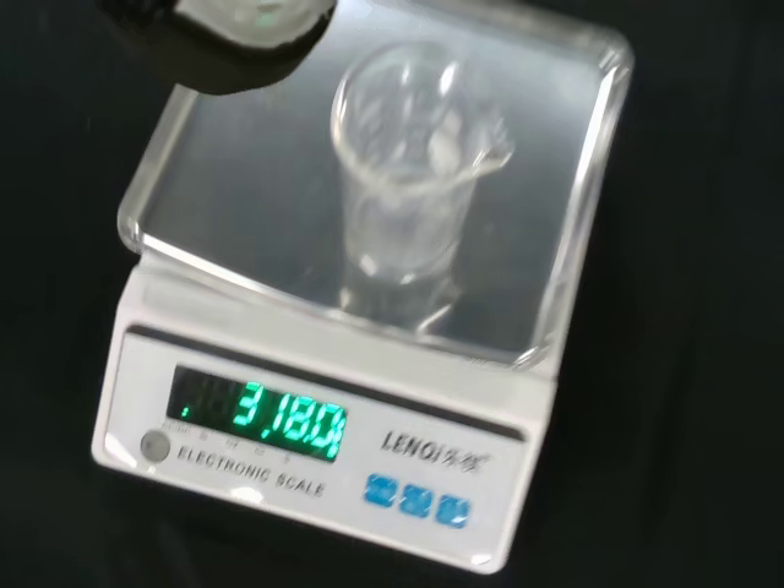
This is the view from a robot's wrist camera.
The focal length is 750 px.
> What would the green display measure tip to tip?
approximately 76 millimeters
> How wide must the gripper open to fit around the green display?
approximately 26 millimeters
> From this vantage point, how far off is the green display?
approximately 323 millimeters
